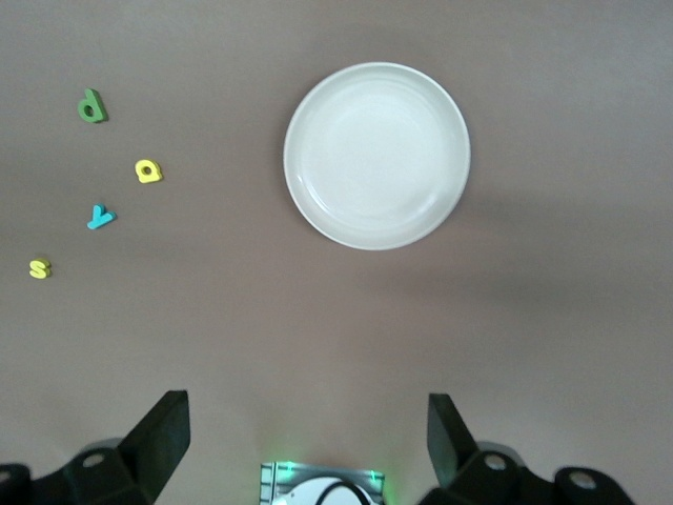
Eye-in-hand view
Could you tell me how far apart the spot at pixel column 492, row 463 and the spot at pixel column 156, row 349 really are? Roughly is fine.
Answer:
55 cm.
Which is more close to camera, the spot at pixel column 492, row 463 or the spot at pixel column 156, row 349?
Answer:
The spot at pixel column 492, row 463.
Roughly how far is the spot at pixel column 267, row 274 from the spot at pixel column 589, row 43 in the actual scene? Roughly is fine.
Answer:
43 cm.
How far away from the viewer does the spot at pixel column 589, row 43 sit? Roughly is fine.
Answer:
41 cm.
